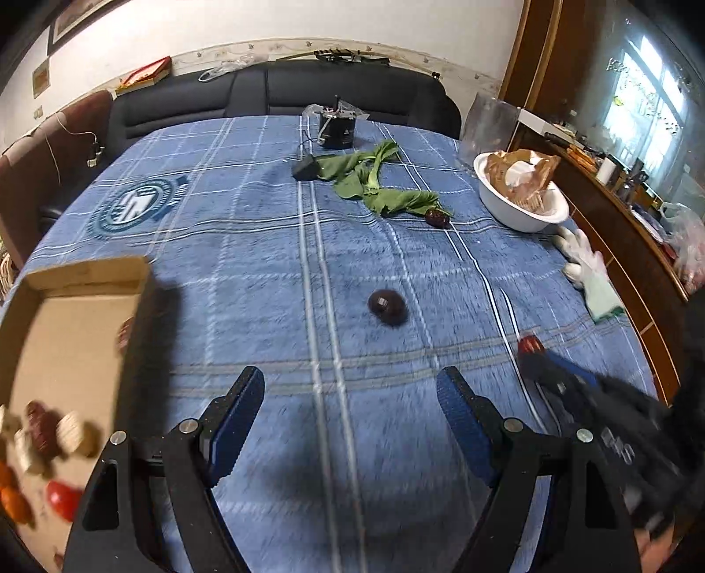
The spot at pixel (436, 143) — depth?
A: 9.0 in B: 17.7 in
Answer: B
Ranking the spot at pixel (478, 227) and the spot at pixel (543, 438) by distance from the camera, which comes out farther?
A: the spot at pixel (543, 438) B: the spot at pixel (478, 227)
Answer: B
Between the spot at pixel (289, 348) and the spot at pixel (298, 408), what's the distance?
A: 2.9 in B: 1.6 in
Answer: B
